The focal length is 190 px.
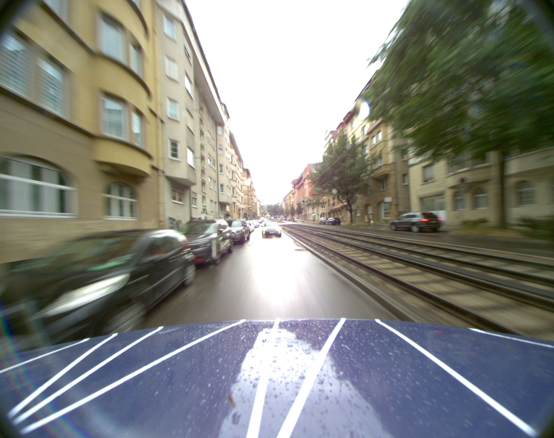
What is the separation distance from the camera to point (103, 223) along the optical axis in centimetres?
777

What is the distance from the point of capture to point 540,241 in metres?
8.71

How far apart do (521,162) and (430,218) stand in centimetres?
568

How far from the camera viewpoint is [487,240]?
1043cm

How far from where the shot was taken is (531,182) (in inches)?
481

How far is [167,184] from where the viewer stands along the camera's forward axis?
1266cm

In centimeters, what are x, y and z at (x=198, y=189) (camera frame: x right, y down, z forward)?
(-756, -303, 1854)

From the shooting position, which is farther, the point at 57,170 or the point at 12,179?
the point at 57,170

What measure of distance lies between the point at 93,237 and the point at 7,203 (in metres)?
2.27

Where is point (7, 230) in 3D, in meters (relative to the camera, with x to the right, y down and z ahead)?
(-6.70, 0.24, 4.82)

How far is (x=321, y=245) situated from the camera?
11.8 metres

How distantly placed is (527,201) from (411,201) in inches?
501

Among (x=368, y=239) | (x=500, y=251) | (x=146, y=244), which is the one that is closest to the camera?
(x=146, y=244)

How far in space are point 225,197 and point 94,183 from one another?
19.6m

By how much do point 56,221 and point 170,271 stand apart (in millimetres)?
5377

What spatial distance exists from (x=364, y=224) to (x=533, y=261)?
21.9 metres

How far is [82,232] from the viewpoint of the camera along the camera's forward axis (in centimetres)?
675

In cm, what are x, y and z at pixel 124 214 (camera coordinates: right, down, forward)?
(-709, -32, 898)

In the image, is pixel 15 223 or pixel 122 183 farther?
pixel 122 183

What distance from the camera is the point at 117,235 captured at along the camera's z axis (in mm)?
8321

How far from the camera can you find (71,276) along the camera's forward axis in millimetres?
3272

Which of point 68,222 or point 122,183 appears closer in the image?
point 68,222

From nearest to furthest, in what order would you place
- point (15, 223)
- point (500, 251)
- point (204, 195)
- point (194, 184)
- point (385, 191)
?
1. point (15, 223)
2. point (500, 251)
3. point (194, 184)
4. point (204, 195)
5. point (385, 191)
